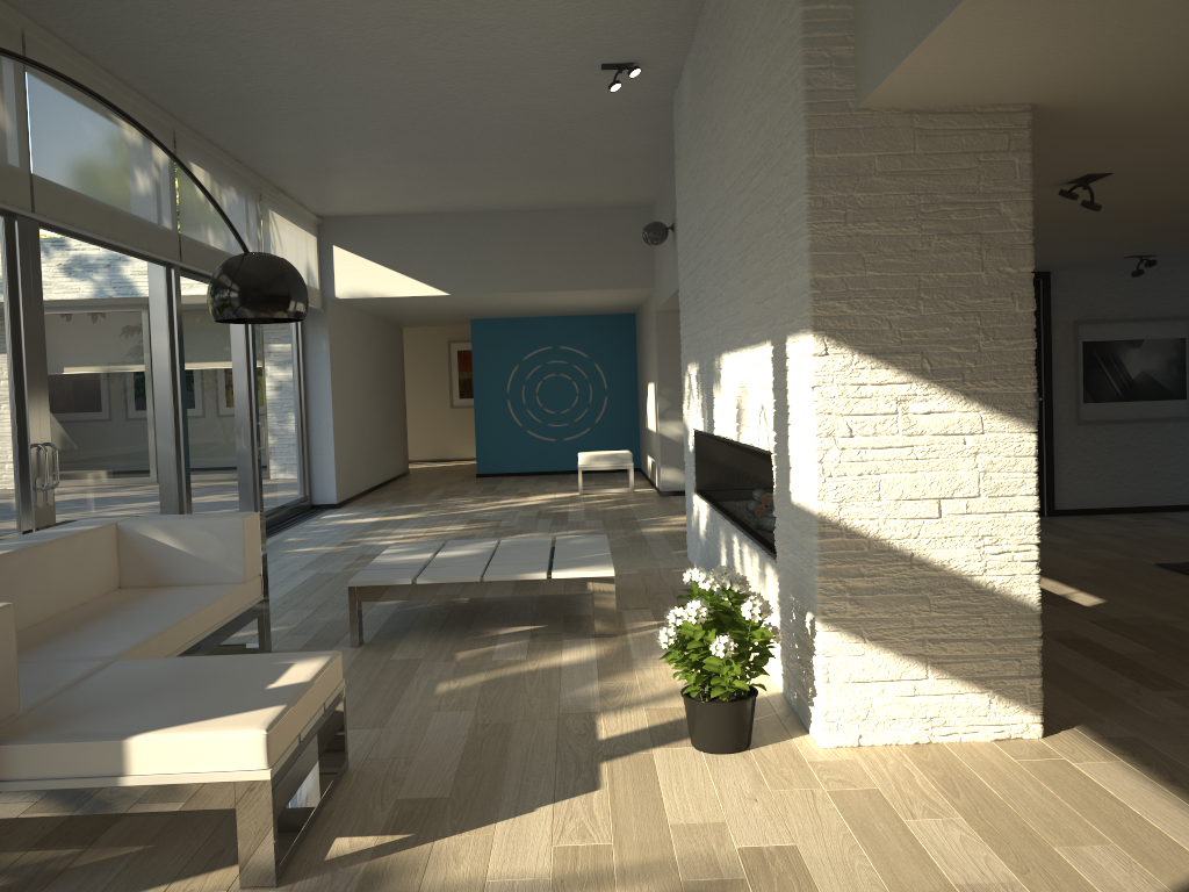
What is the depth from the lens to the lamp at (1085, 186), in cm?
437.0
